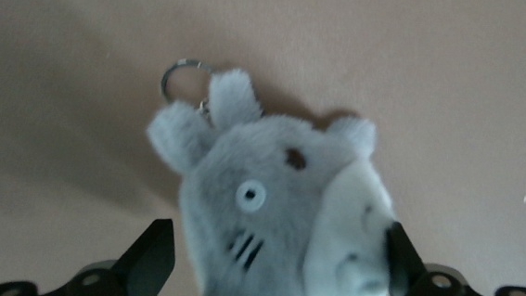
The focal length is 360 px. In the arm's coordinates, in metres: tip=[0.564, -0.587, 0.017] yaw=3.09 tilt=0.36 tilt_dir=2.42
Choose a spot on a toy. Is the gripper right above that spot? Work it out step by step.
Toy: at (278, 223)
Spot straight below the gripper: (277, 242)
Gap right in the picture ~ -0.004 m
Gap up in the picture ~ 0.028 m
Picture right, in the arm's axes = (cos(yaw), sin(yaw)) = (cos(3.09), sin(3.09)) = (-0.999, 0.052)
Picture up, in the arm's axes = (-sin(yaw), cos(yaw)) = (-0.052, -0.999)
Move = gap right * picture right + gap up * picture up = -0.004 * (-0.999, 0.052) + 0.028 * (-0.052, -0.999) = (0.003, -0.028) m
Target = tip + move = (0.564, -0.587) + (0.003, -0.028) = (0.567, -0.615) m
Length of the move = sqrt(0.003**2 + (-0.028)**2) = 0.028 m
Lined up (within 0.02 m)? 0.028 >= 0.02, so no
